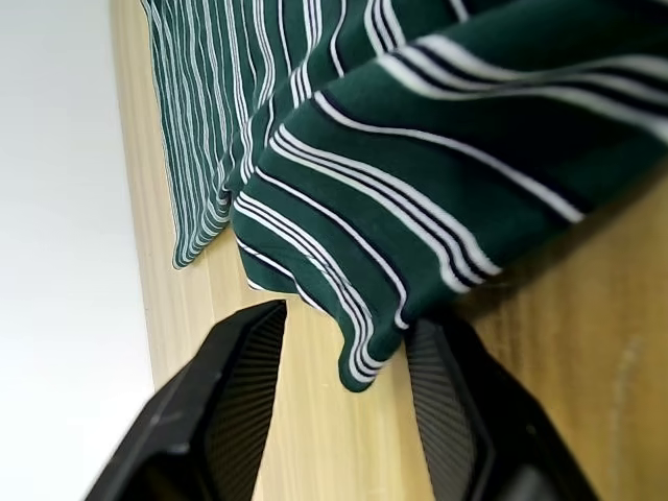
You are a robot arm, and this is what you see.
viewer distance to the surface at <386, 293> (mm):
94
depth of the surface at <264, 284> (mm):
150
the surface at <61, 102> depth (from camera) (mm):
552
